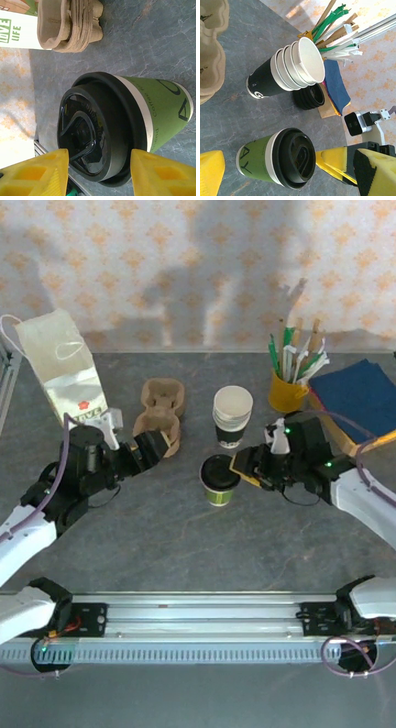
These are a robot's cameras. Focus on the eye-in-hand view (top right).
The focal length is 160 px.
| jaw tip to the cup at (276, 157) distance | 13.3 centimetres |
